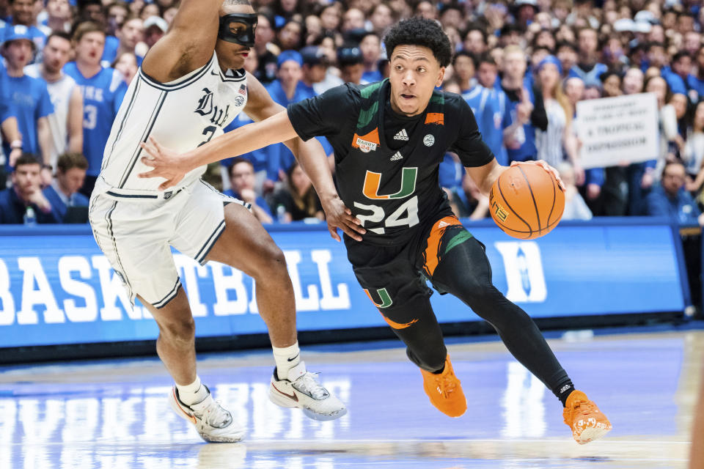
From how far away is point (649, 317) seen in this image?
76.0ft

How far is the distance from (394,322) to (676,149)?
15.9 m

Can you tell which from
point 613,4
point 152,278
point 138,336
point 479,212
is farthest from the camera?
point 613,4

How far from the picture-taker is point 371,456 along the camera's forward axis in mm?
9609

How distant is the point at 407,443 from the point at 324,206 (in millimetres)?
1342

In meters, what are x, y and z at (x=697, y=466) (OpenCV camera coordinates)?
(0.81, 0.54, 4.56)

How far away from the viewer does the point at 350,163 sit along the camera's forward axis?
10445 mm

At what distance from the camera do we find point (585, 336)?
21.7 m

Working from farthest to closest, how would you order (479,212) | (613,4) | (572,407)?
(613,4) → (479,212) → (572,407)

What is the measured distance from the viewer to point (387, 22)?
82.3ft

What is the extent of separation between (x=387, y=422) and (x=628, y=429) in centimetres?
167

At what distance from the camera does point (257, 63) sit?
69.1 ft

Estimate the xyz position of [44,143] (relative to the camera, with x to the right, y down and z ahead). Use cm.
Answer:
(-292, -86, 1858)

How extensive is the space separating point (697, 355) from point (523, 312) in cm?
876

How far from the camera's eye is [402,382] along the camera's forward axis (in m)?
15.5

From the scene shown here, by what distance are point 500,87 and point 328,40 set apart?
2.40 meters

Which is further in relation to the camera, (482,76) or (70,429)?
(482,76)

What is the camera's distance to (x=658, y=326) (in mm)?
23172

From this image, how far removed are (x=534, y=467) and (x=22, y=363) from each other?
370 inches

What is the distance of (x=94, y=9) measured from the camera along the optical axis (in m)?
20.2

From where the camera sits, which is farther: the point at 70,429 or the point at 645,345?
the point at 645,345

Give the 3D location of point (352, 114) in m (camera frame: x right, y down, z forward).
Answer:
(0.00, -0.62, 10.05)

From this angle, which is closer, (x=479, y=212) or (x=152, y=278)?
(x=152, y=278)
